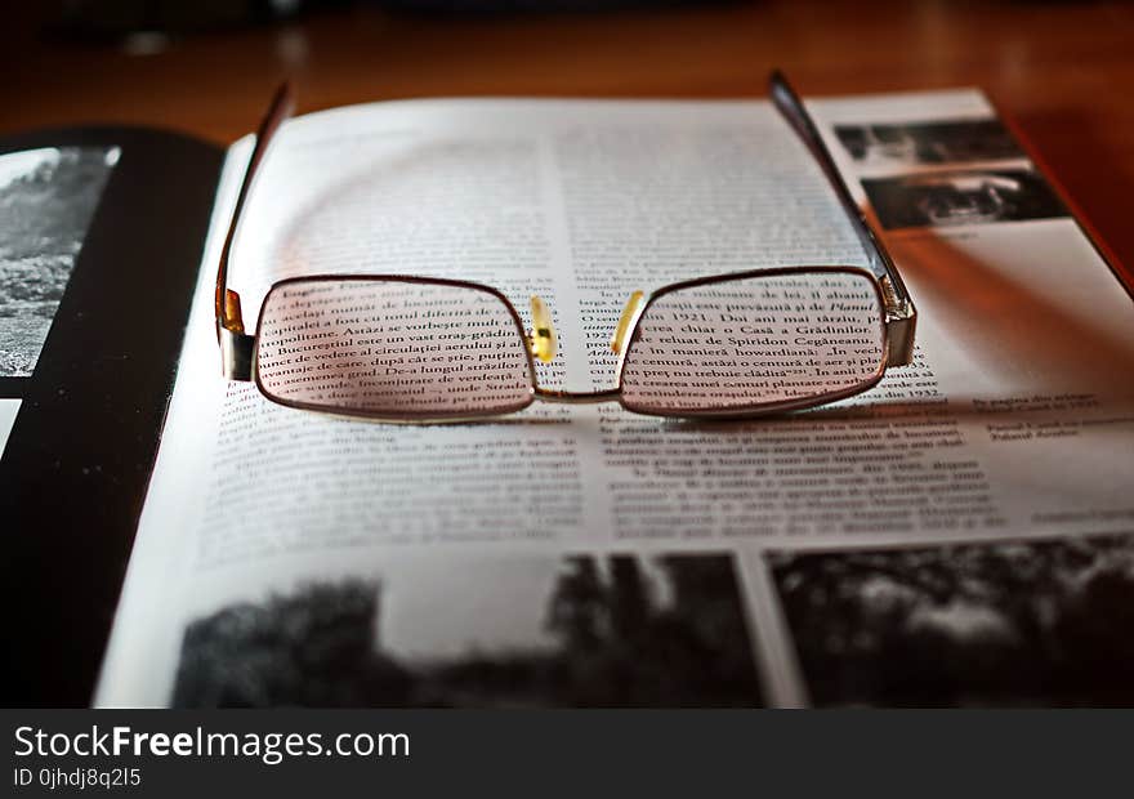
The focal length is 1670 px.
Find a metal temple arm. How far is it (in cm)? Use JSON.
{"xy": [226, 297], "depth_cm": 34.5}
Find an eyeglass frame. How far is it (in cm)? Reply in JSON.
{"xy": [628, 327], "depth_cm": 33.1}
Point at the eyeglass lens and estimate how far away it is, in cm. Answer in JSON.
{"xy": [393, 348], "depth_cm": 33.2}
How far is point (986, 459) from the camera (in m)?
0.31
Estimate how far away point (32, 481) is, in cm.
30.8
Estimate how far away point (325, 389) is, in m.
0.32
